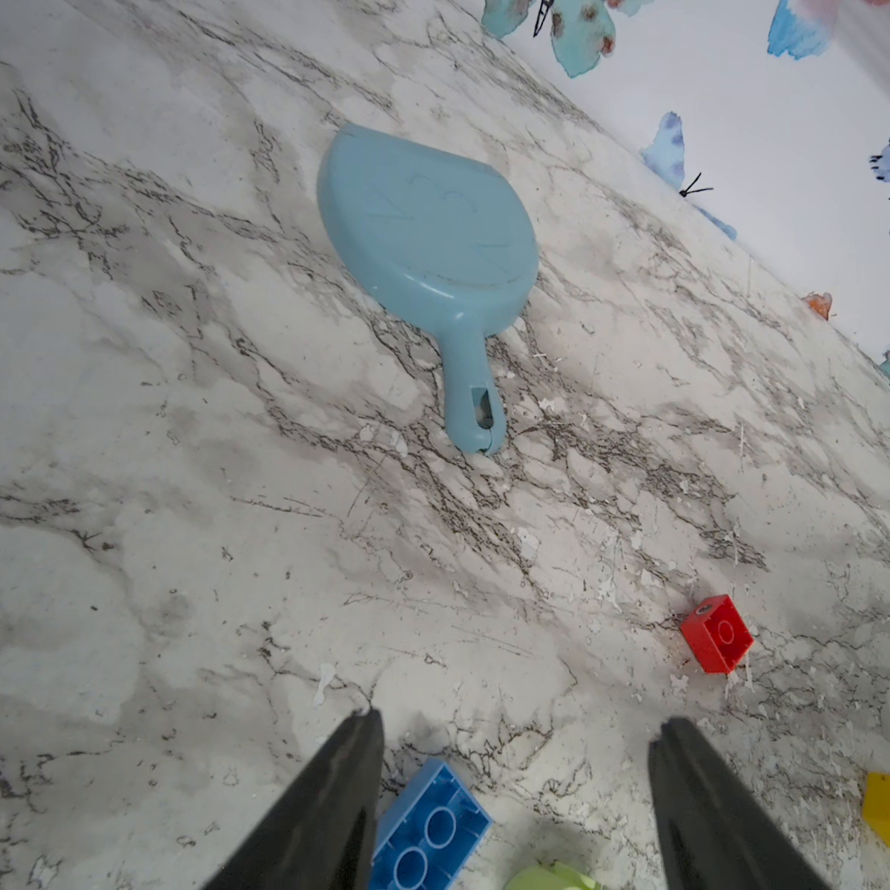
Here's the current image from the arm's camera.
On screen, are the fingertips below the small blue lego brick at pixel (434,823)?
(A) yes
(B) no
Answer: B
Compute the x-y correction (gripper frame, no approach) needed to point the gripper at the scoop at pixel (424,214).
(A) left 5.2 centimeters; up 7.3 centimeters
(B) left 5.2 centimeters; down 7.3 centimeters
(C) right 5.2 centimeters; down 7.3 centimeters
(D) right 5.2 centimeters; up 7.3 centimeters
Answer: A
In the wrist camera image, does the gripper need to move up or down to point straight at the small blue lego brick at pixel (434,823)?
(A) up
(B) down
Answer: B
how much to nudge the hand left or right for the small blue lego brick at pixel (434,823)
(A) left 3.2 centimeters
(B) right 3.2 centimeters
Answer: A
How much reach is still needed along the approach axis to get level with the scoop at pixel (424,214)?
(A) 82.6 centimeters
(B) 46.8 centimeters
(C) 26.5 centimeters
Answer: C
